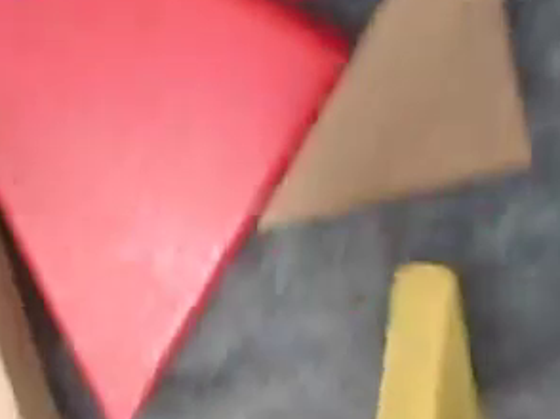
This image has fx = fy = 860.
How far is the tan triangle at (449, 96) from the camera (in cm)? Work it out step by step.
True size ≈ 2.4 cm
Endpoints: (358, 45), (530, 142)
Apparent size = √((530 - 358)² + (142 - 45)²) = 197 px
Depth = focal length × true size / apparent size = 860 × 2.4 / 197 = 10.5 cm
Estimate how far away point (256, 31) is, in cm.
10.1
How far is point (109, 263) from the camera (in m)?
0.117
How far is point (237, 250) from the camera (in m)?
0.124
